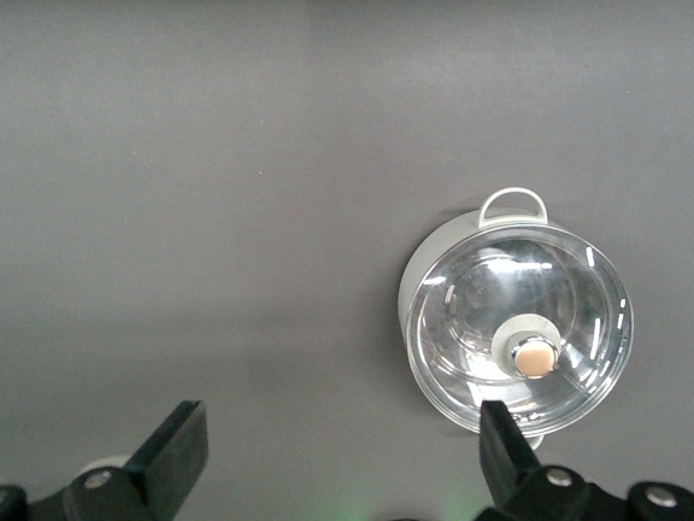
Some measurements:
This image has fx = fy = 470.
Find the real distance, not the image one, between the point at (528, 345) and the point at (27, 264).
Around 0.633 m, point to point.
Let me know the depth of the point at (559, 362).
0.531 m, roughly.
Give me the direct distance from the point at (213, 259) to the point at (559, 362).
Roughly 0.445 m in a straight line.
